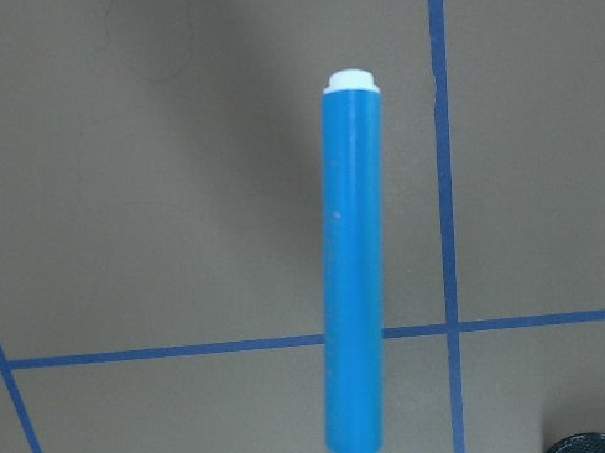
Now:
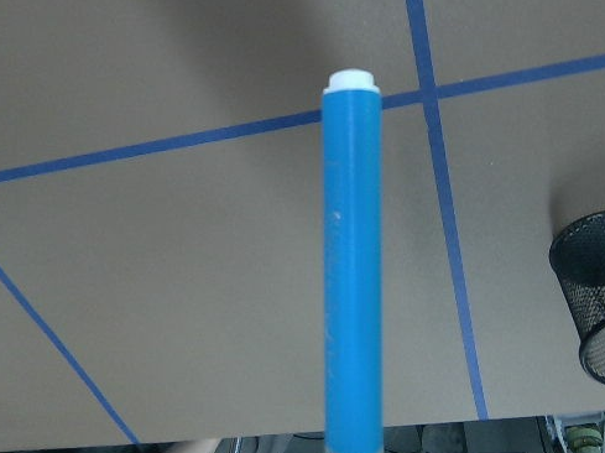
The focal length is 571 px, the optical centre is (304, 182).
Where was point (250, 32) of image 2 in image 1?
[320, 269]
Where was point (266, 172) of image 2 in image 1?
[309, 377]
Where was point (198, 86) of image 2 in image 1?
[268, 303]
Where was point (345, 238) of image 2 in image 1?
moved
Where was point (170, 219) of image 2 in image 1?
[213, 410]
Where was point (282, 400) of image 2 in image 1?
out of view
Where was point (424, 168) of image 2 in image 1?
[442, 386]
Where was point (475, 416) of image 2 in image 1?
out of view
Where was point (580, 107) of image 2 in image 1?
[568, 349]
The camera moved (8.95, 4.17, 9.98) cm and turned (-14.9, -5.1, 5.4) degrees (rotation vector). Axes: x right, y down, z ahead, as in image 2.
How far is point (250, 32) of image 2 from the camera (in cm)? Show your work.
Match in image 1: (320, 269)
Lens distortion: small
Corrected for the turn = (320, 269) rotated by (14.9, 5.1, -5.4) degrees = (372, 115)
Disparity in x = 372 − 250 = 122 px
Pixels from centre = 372 − 304 = 68 px
Depth = (focal length × move right − pixels from centre × move ahead) / disparity = (571 × 8.95 − 68 × 9.98) / 122 = (5110.45 − 678.64) / 122 = 4431.81 / 122 = 36.3 cm
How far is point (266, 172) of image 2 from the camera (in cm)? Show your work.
Match in image 1: (309, 377)
Lens distortion: small
Corrected for the turn = (309, 377) rotated by (14.9, 5.1, -5.4) degrees = (369, 219)
Disparity in x = 369 − 266 = 103 px
Pixels from centre = 369 − 304 = 65 px
Depth = (focal length × move right − pixels from centre × move ahead) / disparity = (571 × 8.95 − 65 × 9.98) / 103 = (5110.45 − 648.7) / 103 = 4461.75 / 103 = 43.3 cm
